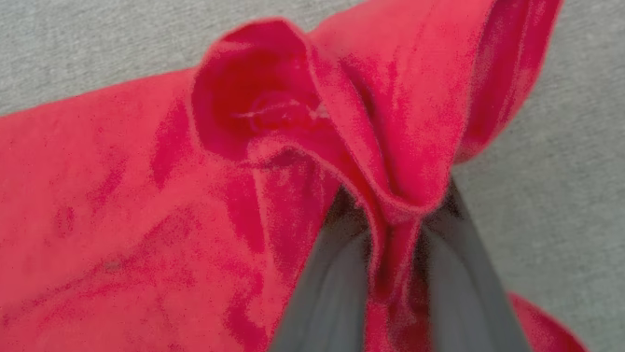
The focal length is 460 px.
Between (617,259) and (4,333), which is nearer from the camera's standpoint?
(617,259)

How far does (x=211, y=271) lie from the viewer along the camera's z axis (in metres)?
0.16

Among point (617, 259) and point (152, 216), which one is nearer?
point (617, 259)

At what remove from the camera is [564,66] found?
0.438 feet

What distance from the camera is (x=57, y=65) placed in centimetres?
19.0

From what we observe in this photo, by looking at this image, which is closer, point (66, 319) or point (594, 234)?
point (594, 234)

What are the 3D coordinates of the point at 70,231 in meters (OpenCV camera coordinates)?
(-0.082, 0.018, 0.175)

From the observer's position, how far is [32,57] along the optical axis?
0.19m

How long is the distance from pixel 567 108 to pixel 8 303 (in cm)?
19.9

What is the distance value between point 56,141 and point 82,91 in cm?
2.0

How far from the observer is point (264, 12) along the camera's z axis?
0.542 feet

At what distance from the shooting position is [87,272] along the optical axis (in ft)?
0.56

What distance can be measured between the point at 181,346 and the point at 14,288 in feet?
0.21

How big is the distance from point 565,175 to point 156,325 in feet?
0.46

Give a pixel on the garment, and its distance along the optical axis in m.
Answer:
[76, 238], 0.173 m

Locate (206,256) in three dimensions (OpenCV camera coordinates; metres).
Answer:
(-0.033, 0.025, 0.160)

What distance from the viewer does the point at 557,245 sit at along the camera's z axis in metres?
0.13

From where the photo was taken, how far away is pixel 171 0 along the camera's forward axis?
6.99 inches
